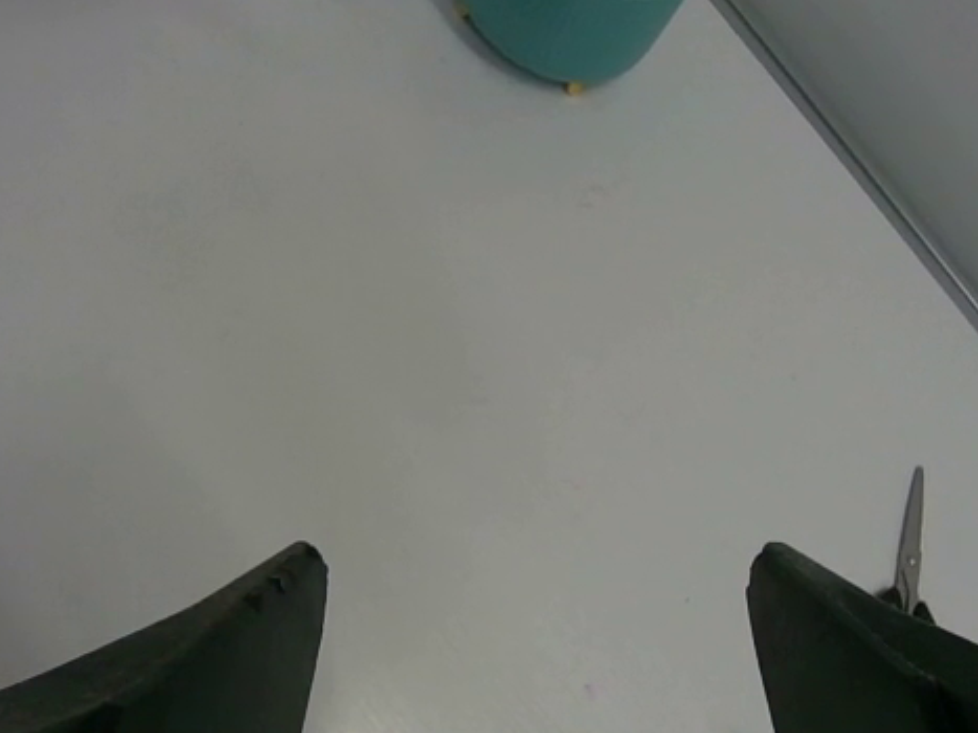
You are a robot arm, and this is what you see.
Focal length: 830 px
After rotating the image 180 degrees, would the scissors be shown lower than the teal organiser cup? No.
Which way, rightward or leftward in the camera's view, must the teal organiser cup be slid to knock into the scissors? Rightward.
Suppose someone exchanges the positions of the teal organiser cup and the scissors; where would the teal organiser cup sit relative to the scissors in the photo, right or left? Right.
